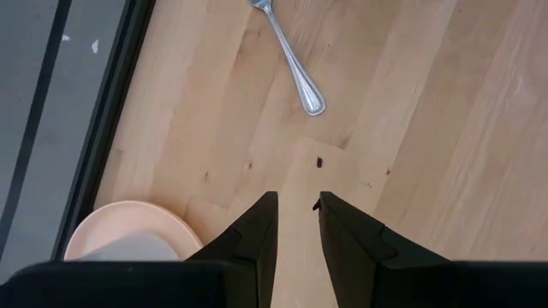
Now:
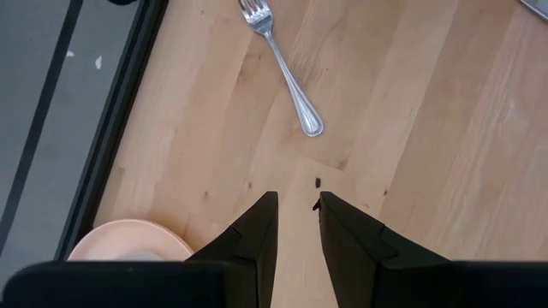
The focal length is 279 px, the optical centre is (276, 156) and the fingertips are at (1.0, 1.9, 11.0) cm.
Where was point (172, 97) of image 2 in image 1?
[169, 77]
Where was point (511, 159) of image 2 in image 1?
[518, 135]
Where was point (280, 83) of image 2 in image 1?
[281, 59]
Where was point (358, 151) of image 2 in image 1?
[360, 129]
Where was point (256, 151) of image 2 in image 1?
[256, 130]
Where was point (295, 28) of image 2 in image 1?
[296, 2]
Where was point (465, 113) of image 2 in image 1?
[472, 87]
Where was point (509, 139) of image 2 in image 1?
[517, 113]
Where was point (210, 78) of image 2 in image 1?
[208, 56]
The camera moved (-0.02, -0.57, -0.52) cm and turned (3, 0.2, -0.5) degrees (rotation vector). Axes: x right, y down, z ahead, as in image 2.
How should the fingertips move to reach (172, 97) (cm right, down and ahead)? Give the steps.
Same point in image 1: (169, 77)
Lens distortion: small
With the camera's turn undone = (169, 77) rotated by (-3, -0.2, 0.5) degrees = (170, 92)
Parallax in y = 92 - 97 = -5 px, too small to triangulate
Depth by eye ≈ 31.7 cm
Right of the camera = (x - centre x) × depth / focal length = (172 - 276) × 31.7 / 279 = -11.8 cm
Down from the camera = (y - centre y) × depth / focal length = (97 - 156) × 31.7 / 279 = -6.7 cm
Offset = (right, down, depth) - fingertips = (-11.8, -6.7, 31.7) - (1.0, 1.9, 11.0) = (-12.8, -8.6, 20.7) cm
If I closed now, would that point be between the fingertips? no
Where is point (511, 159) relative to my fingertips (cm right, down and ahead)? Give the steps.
Same point in image 1: (518, 135)
Lens distortion: small
With the camera's turn undone = (518, 135) rotated by (-3, -0.2, 0.5) degrees = (516, 152)
Parallax in y = 152 - 159 = -7 px, too small to triangulate
Depth by eye ≈ 25.5 cm
Right of the camera ≈ 21.9 cm
Down from the camera ≈ 0.3 cm
Offset = (right, down, depth) - fingertips = (21.9, 0.3, 25.5) - (1.0, 1.9, 11.0) = (20.9, -1.6, 14.5) cm
If I closed now, would that point be between the fingertips? no
